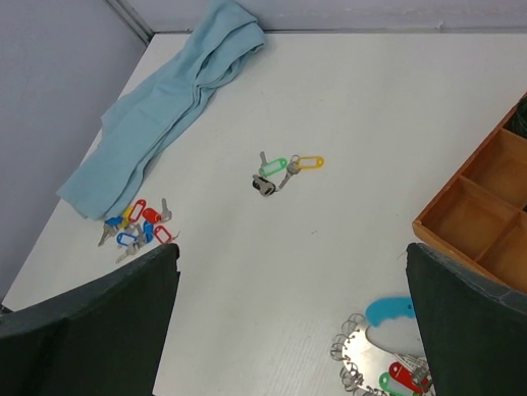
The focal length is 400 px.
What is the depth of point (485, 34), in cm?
63.7
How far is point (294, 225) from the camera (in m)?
0.624
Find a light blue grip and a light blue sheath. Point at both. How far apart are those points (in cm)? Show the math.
Light blue grip: pixel (386, 308), depth ≈ 51.9 cm
Light blue sheath: pixel (147, 119), depth ≈ 80.4 cm
Gap in the image plane ≈ 52.2 cm
Depth gap = 80.4 − 51.9 = 28.5 cm
Distance = √(gap in the image plane² + depth gap²) = √(52.2² + 28.5²) = 59.5 cm
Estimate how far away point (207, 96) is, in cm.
80.3
